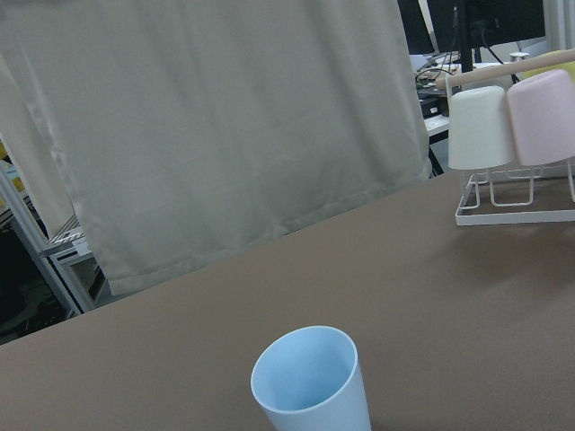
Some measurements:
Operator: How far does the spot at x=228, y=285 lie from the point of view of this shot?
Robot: 58.9 cm.
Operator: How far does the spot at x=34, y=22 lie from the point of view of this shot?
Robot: 101.8 cm.
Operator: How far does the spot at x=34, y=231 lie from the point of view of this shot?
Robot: 122.3 cm.
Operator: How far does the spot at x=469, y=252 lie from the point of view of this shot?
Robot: 48.2 cm.
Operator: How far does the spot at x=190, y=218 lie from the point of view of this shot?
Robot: 123.3 cm.
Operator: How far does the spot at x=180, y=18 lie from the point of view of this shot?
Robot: 106.4 cm.
